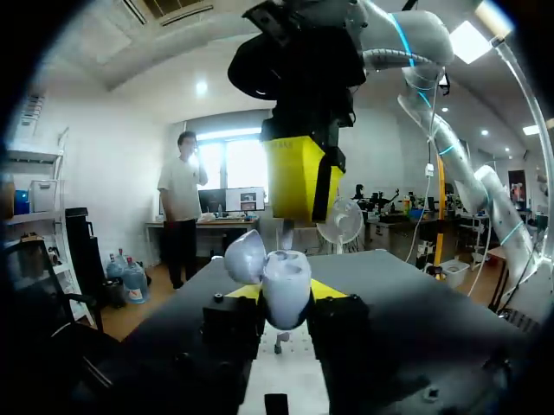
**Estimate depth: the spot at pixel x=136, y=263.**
1.3 metres, roughly.

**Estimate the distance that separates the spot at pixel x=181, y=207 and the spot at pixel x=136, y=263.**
Around 0.8 metres.

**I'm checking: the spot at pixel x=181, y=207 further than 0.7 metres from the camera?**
yes

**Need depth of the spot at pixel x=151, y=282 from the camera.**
About 1.7 metres from the camera.

